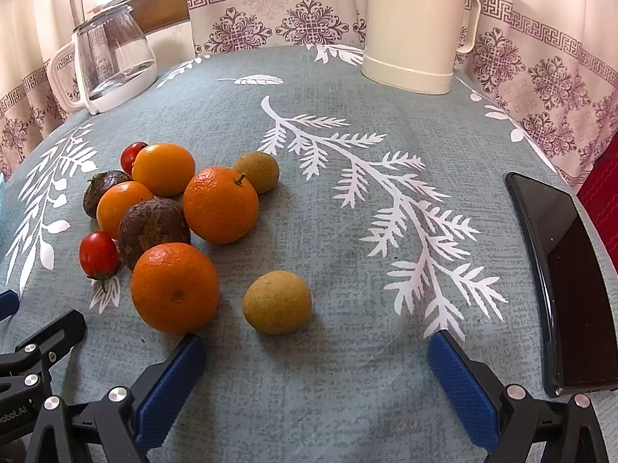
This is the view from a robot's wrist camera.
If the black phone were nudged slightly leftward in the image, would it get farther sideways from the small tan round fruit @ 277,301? No.
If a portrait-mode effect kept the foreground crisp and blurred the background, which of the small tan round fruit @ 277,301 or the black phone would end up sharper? The small tan round fruit.
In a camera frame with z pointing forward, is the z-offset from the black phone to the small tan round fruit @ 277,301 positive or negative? Negative.
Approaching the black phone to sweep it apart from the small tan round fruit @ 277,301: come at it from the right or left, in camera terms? Left.
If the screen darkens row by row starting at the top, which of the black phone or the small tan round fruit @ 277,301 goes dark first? The black phone.
